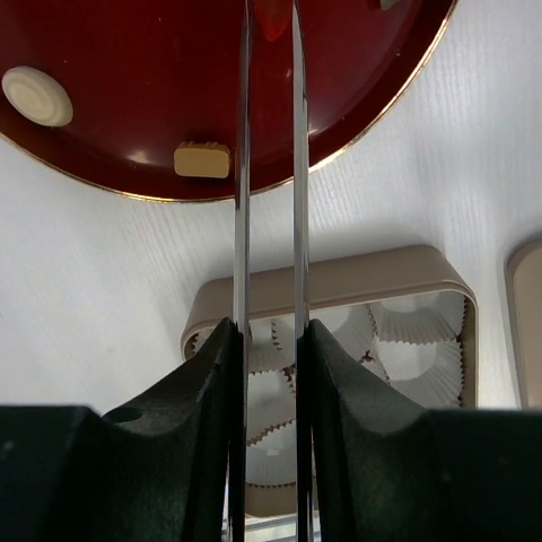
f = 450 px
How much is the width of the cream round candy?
0.027 meters
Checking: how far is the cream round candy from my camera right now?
0.246 meters
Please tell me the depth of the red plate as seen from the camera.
0.252 meters
